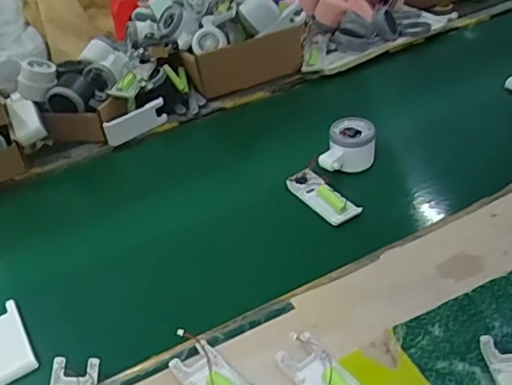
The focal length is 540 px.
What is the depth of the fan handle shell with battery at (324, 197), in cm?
67.9
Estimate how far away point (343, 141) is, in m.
0.68
